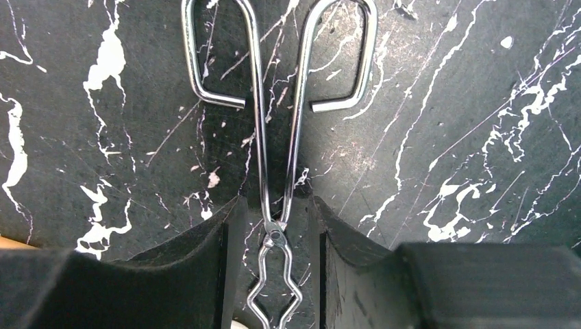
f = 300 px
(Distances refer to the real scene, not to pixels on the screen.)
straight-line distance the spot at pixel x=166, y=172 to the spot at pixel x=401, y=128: 4.6 inches
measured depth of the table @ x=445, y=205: 6.5 inches
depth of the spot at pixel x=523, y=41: 4.9 inches
